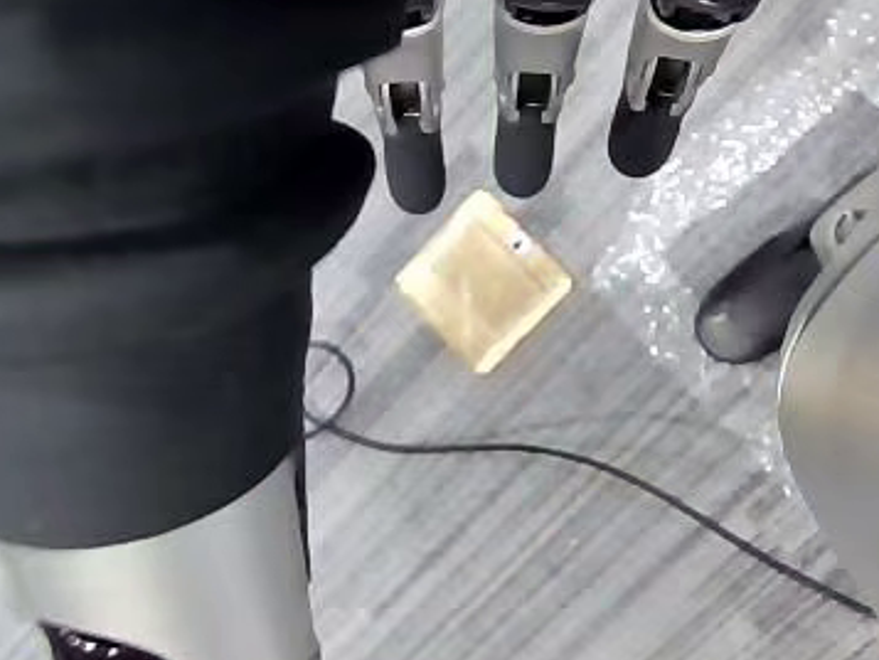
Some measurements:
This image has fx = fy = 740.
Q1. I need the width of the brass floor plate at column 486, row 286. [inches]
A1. Roughly 4.4in.

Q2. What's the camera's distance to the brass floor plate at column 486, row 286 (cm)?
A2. Roughly 61.0cm.

